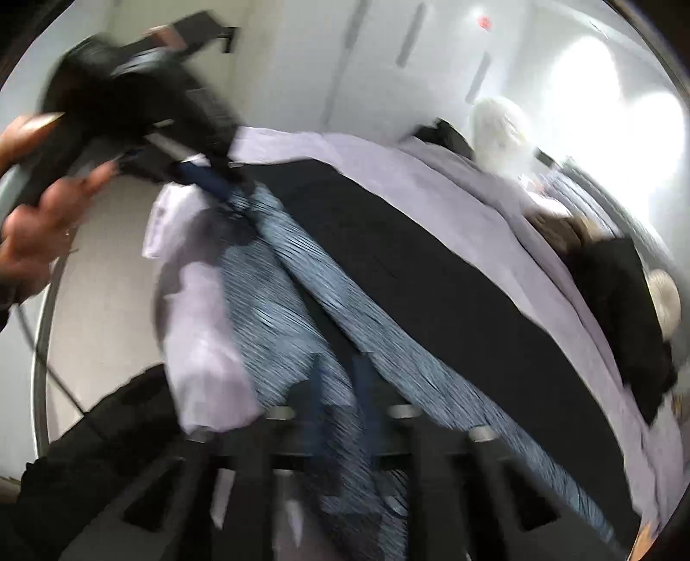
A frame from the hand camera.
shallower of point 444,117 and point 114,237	point 114,237
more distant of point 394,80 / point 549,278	point 394,80
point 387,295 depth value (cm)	19.6
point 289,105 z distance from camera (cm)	113.9
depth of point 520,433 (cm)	14.6
